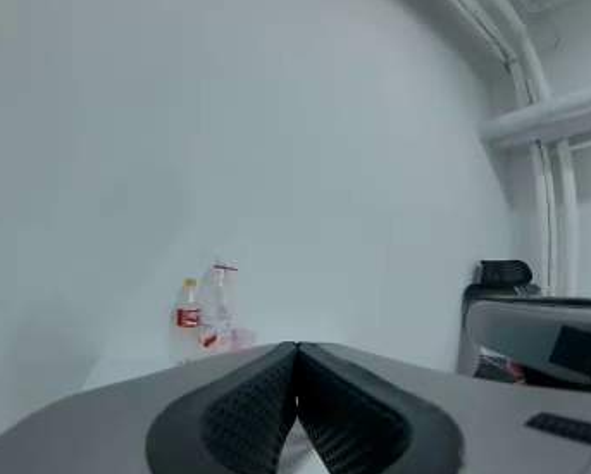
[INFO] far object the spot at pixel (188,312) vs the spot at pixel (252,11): the spot at pixel (252,11)
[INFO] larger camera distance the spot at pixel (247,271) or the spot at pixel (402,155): the spot at pixel (402,155)
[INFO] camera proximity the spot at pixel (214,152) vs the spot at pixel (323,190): the spot at pixel (214,152)
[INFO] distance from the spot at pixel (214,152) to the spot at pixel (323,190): 39.6 cm
